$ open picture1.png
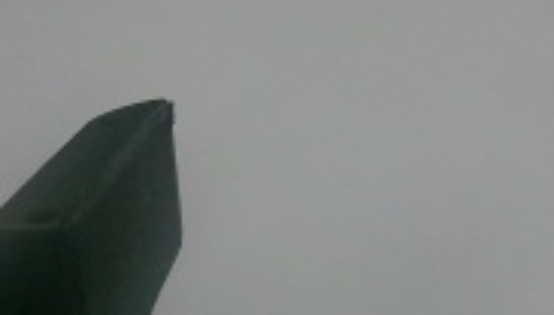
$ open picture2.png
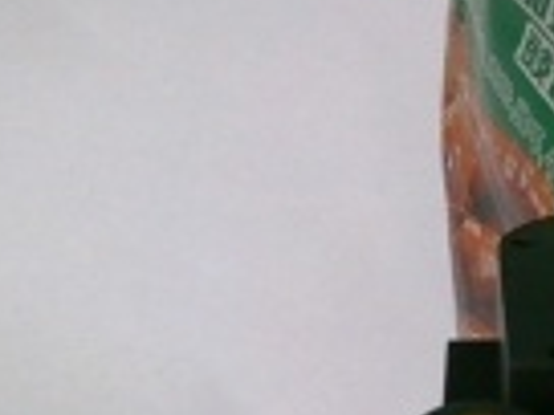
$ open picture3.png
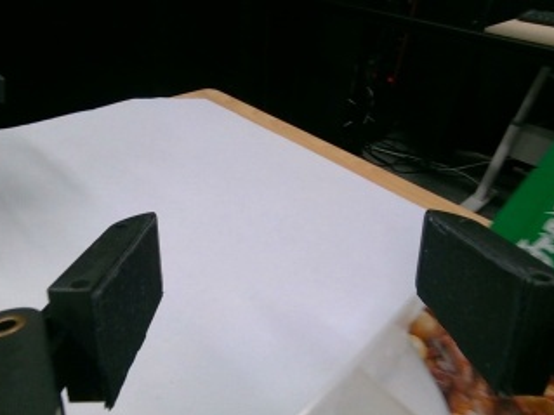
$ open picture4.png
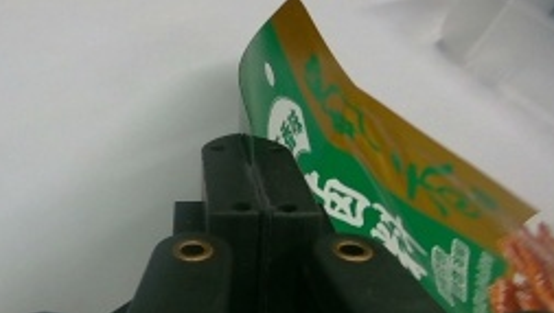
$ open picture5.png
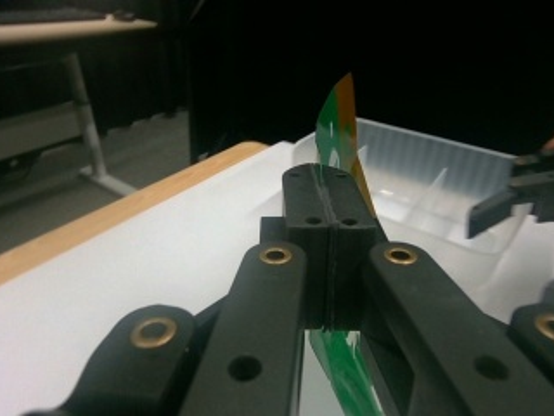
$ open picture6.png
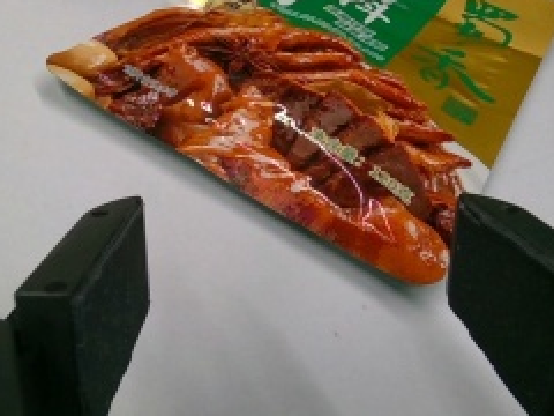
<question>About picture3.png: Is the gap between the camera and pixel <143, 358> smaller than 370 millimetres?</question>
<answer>Yes.</answer>
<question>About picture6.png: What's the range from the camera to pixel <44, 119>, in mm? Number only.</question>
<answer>178</answer>
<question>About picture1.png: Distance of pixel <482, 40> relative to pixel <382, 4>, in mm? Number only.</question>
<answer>58</answer>
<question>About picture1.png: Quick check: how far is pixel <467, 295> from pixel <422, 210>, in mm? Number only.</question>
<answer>40</answer>
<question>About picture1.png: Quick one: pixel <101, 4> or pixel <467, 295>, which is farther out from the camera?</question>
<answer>pixel <101, 4></answer>
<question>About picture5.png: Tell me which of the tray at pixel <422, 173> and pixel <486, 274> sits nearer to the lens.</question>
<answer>pixel <486, 274></answer>
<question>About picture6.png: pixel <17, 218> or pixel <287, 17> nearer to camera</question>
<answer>pixel <17, 218></answer>
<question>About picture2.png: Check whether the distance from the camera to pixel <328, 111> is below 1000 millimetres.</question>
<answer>Yes.</answer>
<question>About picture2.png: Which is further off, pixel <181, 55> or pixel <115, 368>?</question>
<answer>pixel <181, 55></answer>
